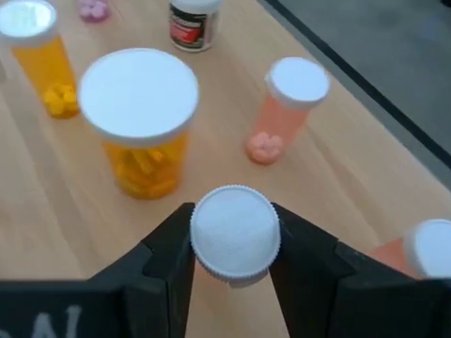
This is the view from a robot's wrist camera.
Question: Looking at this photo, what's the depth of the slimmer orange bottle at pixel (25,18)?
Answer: 13.3 centimetres.

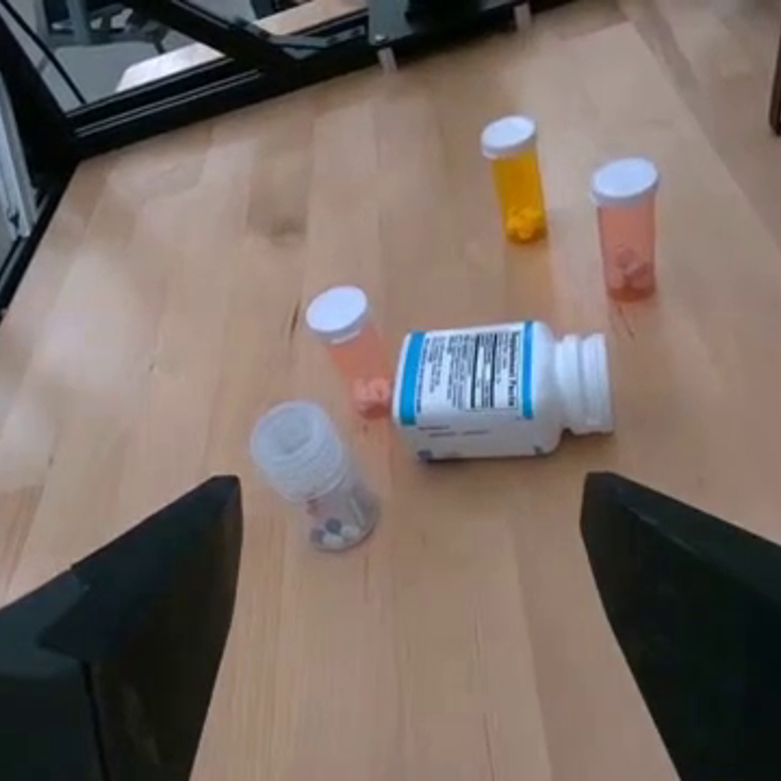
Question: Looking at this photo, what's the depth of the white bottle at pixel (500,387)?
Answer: 26.8 centimetres.

